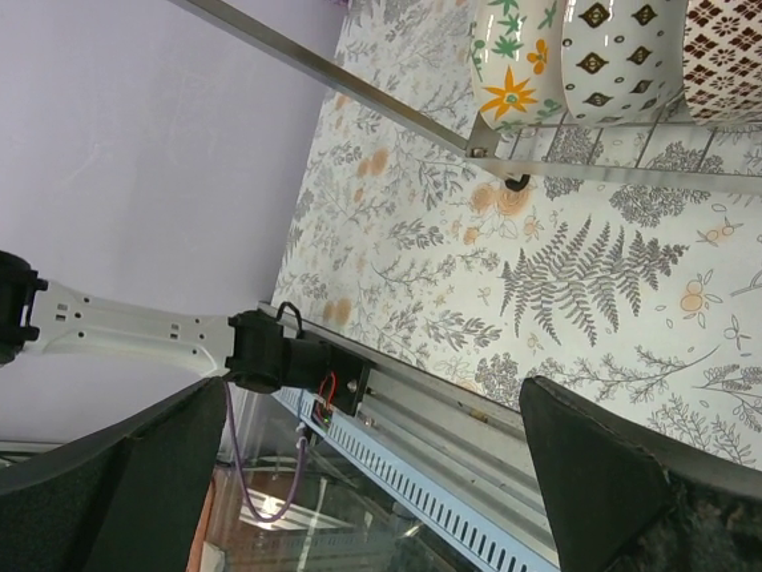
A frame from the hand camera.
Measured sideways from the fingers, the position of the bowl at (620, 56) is 126 mm right.
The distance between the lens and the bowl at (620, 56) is 265 mm.
